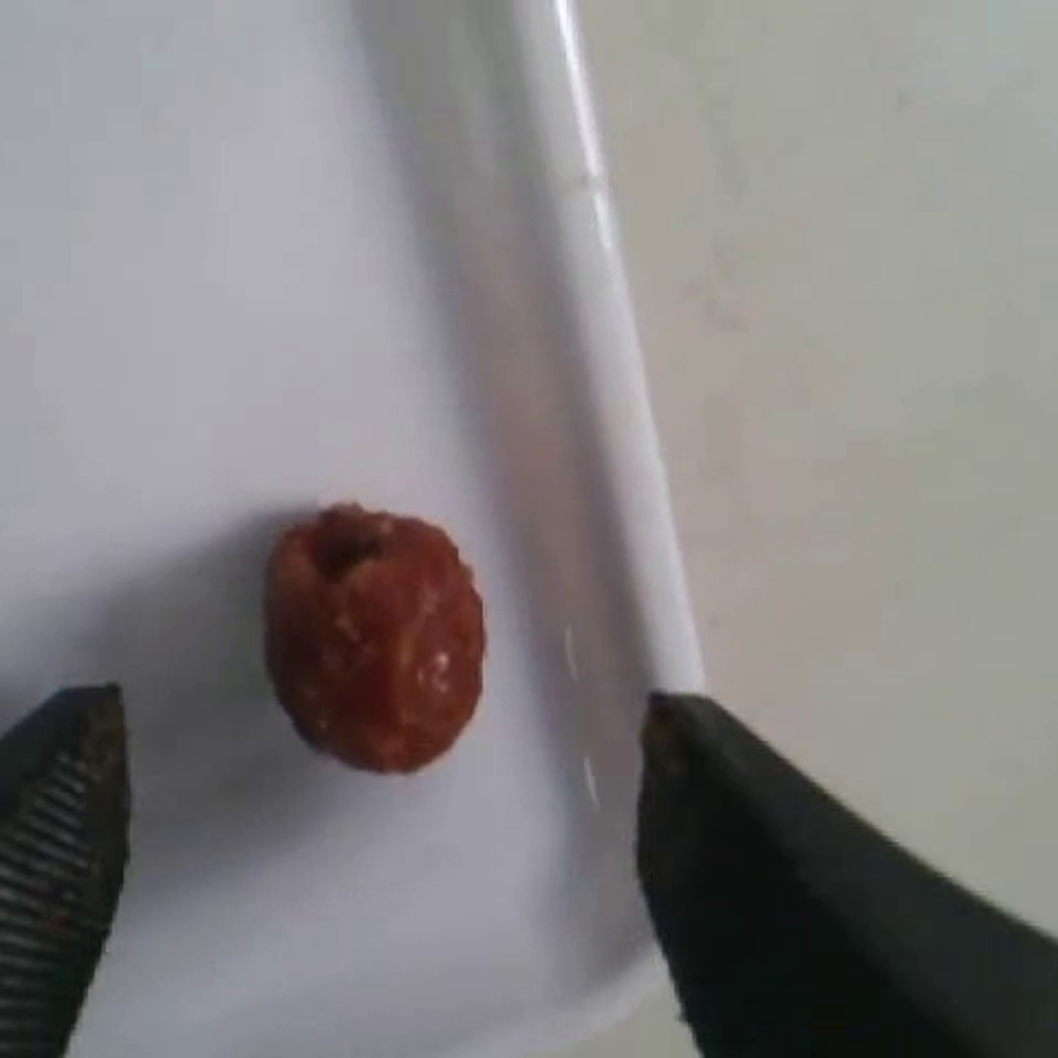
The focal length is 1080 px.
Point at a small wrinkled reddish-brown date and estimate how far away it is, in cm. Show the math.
Pixel: (375, 618)
Opposite edges: (374, 512), (374, 770)
Size in pixels = 770 - 512 = 258 px
Actual size ≈ 2.8 cm
Depth = focal length · actual size / size in pixels = 1080 · 2.8 / 258 = 11.7 cm
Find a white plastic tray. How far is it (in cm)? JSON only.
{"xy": [71, 292], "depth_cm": 11.6}
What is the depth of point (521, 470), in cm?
13.3
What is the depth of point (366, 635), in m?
0.110
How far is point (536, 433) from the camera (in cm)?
13.0
